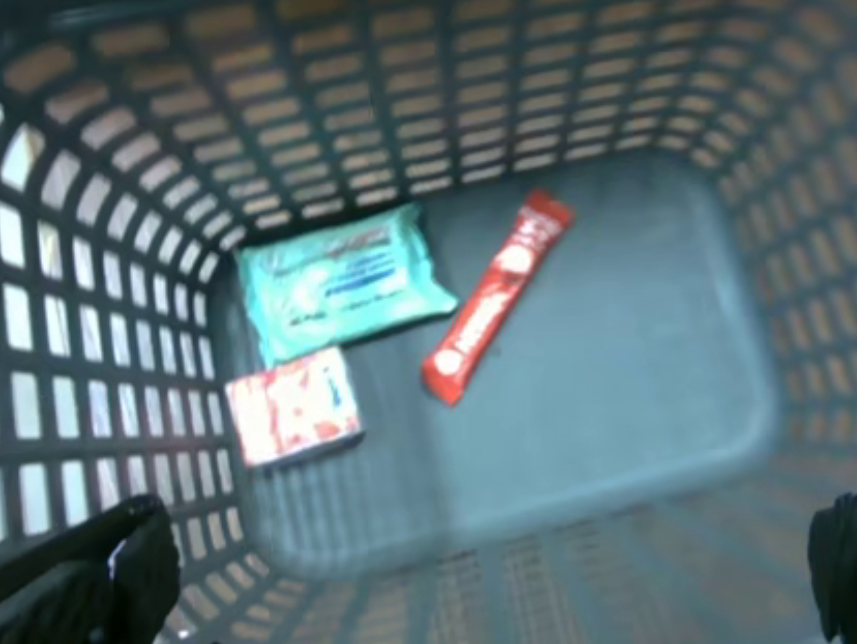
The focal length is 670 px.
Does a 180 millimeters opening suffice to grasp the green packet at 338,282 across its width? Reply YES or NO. YES
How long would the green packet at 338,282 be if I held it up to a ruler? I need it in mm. 121
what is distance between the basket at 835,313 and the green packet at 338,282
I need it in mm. 301
